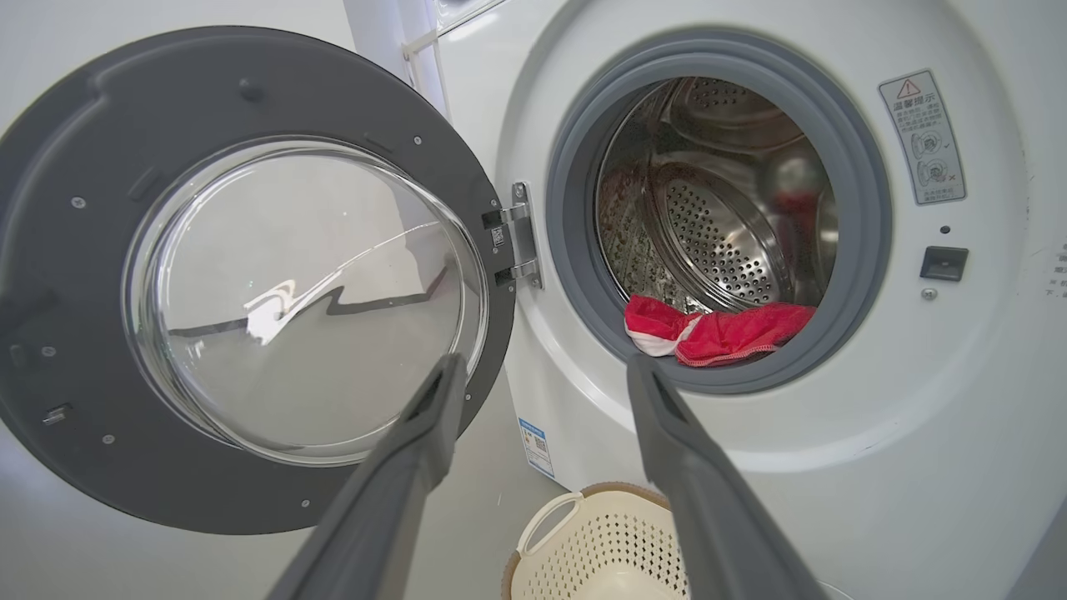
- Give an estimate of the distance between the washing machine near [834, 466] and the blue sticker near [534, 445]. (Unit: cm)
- around 45.2 cm
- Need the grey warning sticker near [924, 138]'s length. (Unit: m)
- around 0.082 m
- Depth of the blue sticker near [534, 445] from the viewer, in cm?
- around 69.3 cm
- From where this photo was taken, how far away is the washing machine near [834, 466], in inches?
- around 13.1 in
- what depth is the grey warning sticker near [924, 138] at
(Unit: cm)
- around 23.6 cm
